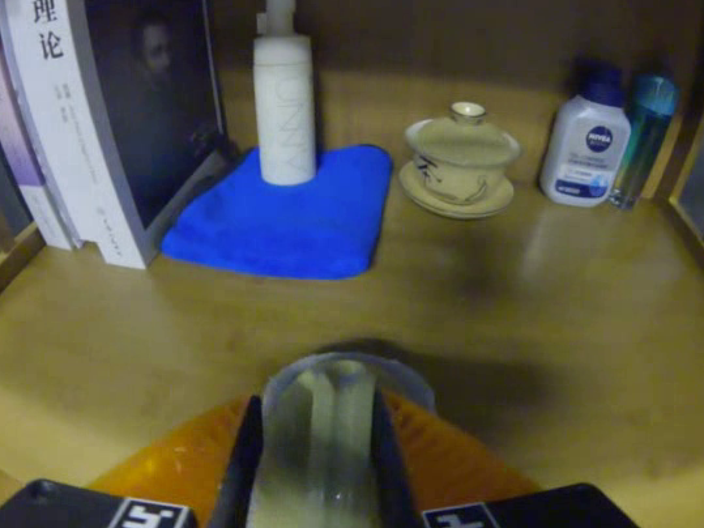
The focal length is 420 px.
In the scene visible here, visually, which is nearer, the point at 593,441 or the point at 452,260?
the point at 593,441

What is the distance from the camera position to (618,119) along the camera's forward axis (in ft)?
0.819

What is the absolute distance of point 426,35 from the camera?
26.2 cm

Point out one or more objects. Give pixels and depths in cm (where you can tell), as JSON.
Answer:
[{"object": "wooden tabletop", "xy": [567, 345], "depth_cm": 20.6}, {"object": "clear glass cup", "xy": [320, 489]}, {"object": "folded blue cloth", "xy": [293, 228], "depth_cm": 25.6}, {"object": "white pump bottle", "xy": [282, 90], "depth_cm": 26.5}, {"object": "saucer", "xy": [460, 211], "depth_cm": 28.2}]

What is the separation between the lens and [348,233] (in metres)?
0.256

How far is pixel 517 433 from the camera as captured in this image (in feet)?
0.546

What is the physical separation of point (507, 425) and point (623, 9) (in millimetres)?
335

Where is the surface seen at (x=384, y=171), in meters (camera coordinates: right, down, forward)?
(0.026, -0.083, 0.323)

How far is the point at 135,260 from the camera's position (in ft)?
0.811

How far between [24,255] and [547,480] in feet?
1.183

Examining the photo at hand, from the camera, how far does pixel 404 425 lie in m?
0.122

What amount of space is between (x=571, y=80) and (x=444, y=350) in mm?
254

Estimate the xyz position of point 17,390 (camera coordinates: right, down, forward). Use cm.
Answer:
(-18.2, 8.6, 16.6)

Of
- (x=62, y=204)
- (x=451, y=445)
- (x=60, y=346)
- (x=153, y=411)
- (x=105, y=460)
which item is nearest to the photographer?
(x=451, y=445)

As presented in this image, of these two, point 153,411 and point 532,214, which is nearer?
point 153,411

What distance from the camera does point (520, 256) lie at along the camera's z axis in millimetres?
267

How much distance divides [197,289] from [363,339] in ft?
0.342

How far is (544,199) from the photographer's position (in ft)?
1.064
